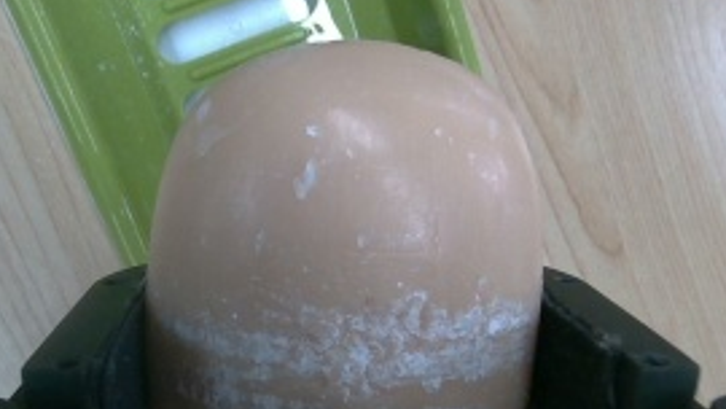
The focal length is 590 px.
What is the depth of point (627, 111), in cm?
17.7
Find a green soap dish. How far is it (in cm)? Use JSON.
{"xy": [135, 30], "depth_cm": 13.8}
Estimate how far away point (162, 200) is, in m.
0.08
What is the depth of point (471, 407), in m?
0.07
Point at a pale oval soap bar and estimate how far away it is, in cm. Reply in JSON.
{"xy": [345, 270], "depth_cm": 6.6}
